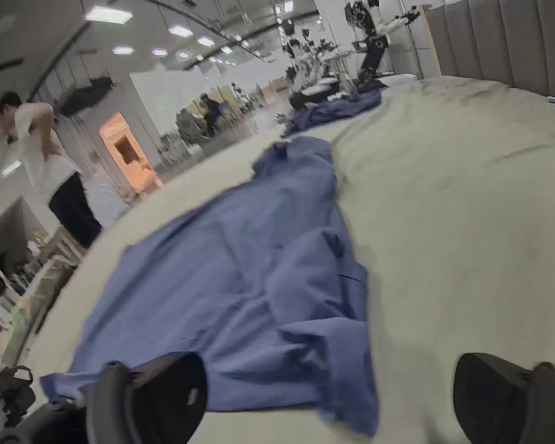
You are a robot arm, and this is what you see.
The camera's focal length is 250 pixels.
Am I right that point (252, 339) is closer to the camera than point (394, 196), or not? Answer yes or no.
Yes.

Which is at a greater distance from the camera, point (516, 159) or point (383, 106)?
The more distant is point (383, 106).

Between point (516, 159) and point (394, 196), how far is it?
~0.202 m

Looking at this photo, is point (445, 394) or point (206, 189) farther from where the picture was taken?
I'd go with point (206, 189).

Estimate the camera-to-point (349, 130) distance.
0.592 m from the camera.

